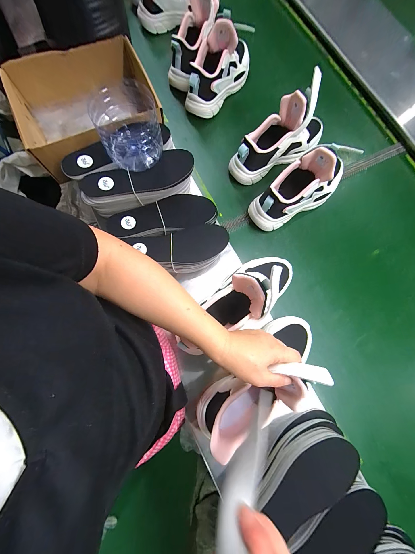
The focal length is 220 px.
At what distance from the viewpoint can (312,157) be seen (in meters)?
0.424

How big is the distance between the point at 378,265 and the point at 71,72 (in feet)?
2.636

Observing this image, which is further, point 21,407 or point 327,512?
point 327,512

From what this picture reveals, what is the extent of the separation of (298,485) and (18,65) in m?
0.897

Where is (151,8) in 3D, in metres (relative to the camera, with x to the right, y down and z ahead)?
(-0.149, -0.713, 0.582)

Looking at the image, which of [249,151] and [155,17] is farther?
[155,17]

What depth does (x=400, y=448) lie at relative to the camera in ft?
1.420

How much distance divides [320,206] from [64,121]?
2.051 feet

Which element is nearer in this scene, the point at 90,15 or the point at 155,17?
the point at 90,15

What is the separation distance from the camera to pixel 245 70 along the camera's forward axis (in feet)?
1.864

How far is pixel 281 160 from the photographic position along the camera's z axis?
53.7 centimetres

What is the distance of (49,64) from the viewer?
44.9 cm

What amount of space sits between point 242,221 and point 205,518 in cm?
101.8

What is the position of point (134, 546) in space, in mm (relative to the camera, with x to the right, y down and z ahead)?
(-377, 1393, 1135)

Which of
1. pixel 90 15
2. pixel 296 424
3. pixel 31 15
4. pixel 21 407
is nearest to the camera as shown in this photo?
pixel 21 407

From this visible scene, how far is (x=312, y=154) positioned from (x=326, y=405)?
49.4 centimetres

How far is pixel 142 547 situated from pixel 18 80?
6.273ft

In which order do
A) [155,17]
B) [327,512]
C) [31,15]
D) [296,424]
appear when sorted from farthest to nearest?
[31,15] → [155,17] → [296,424] → [327,512]

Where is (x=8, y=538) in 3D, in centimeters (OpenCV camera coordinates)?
(-10.2, 13.4, 11.2)

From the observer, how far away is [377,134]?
1.968 feet

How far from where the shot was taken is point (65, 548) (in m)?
0.130

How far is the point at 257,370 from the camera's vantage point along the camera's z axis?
0.873 feet

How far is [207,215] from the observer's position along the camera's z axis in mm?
434
